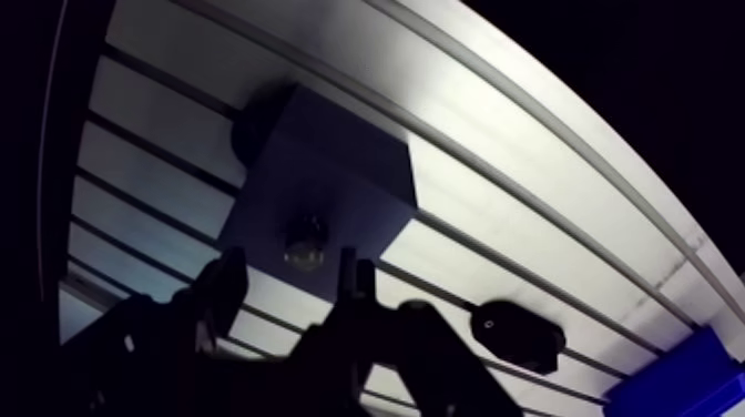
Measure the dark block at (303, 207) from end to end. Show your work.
True size ~ 9.6 cm
Edge pixels: (266, 271), (356, 117)
Size in the image = sqrt((356 - 266)**2 + (271 - 117)**2) = 178 px
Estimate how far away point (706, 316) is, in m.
0.346
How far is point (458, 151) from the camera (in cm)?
26.0
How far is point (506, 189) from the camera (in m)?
0.274
